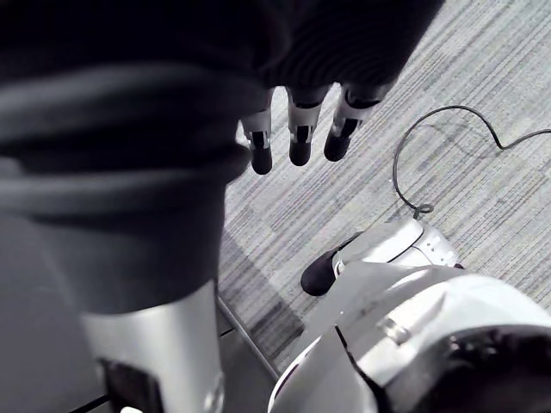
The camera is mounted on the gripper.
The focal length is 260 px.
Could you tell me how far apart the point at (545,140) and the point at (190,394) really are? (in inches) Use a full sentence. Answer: The estimated distance from the point at (190,394) to the point at (545,140) is 29.5 inches.
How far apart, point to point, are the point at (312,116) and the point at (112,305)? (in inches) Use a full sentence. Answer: The segment joining the point at (312,116) and the point at (112,305) has a length of 5.9 inches.
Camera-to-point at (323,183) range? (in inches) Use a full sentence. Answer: From the viewpoint of this photo, the point at (323,183) is 23.9 inches away.
